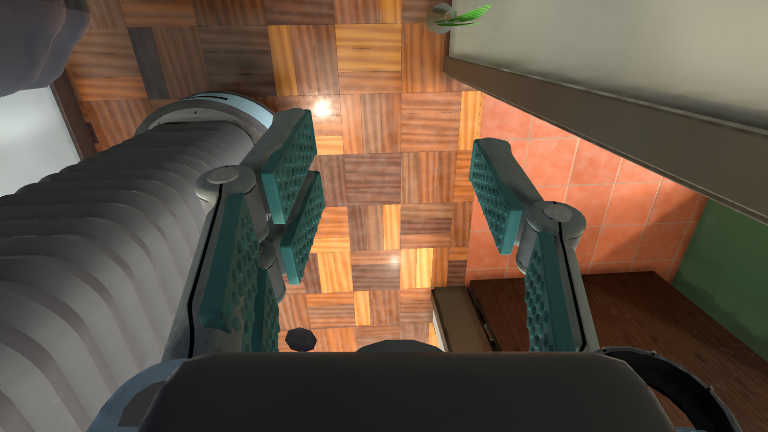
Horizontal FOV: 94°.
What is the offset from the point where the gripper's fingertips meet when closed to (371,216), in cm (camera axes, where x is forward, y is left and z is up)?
(134.9, 5.6, -1.5)

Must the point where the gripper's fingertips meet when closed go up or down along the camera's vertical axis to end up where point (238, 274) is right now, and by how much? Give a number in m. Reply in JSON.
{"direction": "down", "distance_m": 0.024}

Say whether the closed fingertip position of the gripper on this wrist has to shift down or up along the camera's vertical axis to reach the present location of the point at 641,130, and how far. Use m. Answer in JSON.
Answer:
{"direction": "up", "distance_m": 0.075}

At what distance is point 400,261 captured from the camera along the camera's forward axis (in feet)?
5.219

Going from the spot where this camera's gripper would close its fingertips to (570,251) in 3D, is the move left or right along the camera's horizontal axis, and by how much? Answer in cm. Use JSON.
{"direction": "right", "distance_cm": 4.3}

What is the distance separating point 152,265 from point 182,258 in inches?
3.77

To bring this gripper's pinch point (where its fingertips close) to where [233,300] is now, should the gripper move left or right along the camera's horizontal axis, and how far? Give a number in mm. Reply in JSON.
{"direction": "left", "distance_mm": 31}

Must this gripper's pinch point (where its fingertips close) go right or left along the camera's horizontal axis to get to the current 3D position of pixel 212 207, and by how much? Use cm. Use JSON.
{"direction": "left", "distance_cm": 4.7}

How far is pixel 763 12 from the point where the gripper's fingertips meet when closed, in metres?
0.340

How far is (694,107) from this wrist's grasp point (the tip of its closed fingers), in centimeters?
35.0

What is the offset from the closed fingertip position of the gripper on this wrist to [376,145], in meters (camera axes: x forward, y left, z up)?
(1.215, 0.032, 0.253)

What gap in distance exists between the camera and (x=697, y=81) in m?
0.322

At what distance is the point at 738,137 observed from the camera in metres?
0.271

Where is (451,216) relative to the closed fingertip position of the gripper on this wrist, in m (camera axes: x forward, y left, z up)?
(1.372, -0.280, -0.015)

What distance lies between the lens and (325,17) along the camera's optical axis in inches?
45.18

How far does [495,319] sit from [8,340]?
1377 millimetres

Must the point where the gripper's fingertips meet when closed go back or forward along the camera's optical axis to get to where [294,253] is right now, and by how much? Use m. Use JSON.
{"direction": "back", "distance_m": 0.018}

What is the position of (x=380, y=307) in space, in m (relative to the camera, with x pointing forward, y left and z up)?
(1.703, 0.017, -0.436)

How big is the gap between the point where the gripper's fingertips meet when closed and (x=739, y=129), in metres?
0.305

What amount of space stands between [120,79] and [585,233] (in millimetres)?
1891
